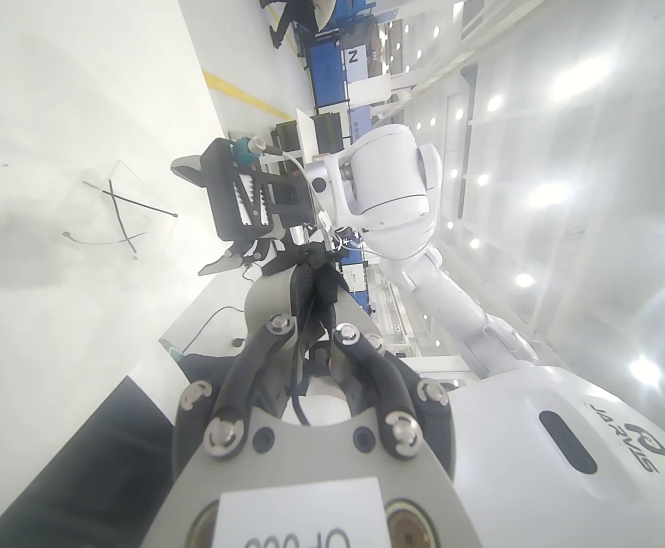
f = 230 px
Q: What distance is there between the surface at column 516, row 449 and the surface at column 256, row 177?
A: 445 mm
Q: Say whether the surface at column 203, row 236 sits closer to the lens than the surface at column 175, row 369 does.
A: yes
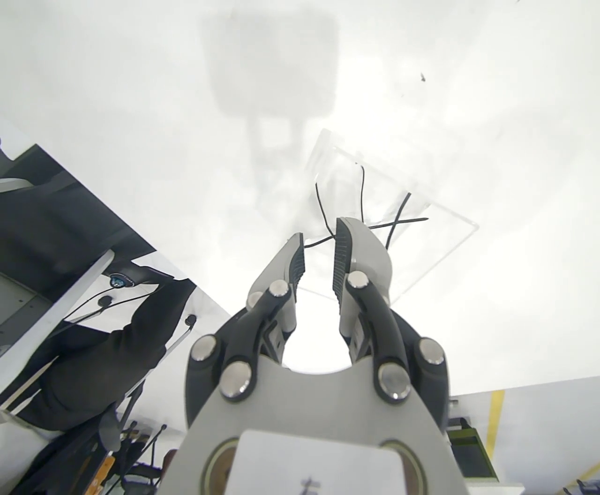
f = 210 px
Q: What distance is there between the surface at column 398, row 133 and the surface at column 547, row 373?
A: 396 mm
Q: Say whether the surface at column 259, row 207 sits closer to the lens than the surface at column 547, row 373 does.
A: yes
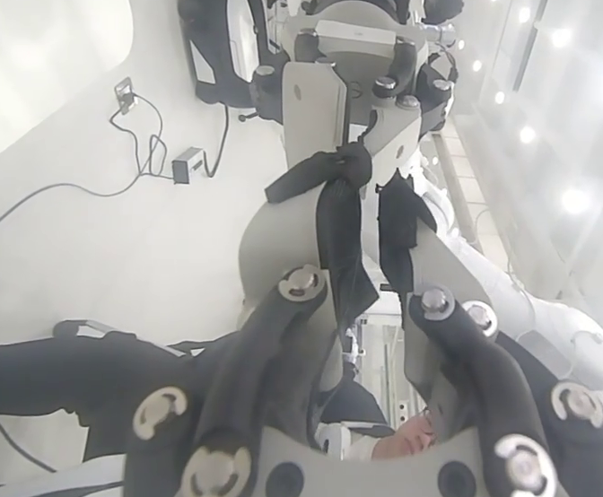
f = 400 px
Q: What distance is there between the surface at column 45, row 212 and the surface at column 329, row 82?
A: 1490 mm
Q: Say whether the surface at column 42, row 250 sits closer to the lens than the surface at column 44, row 6 does.
A: no
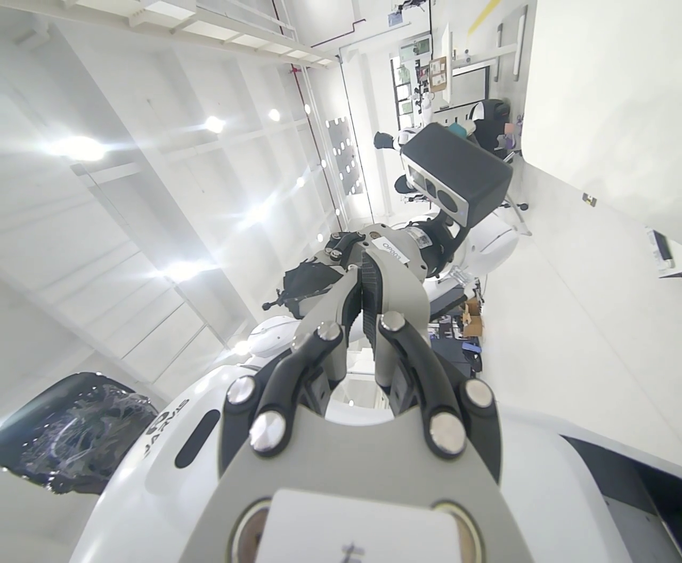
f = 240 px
Q: What distance is there between the surface at column 148, row 182 and the surface at column 229, row 379?
A: 4008 mm
Q: Say whether the surface at column 148, row 182 sits closer to the lens than the surface at column 229, row 379 does.
A: no
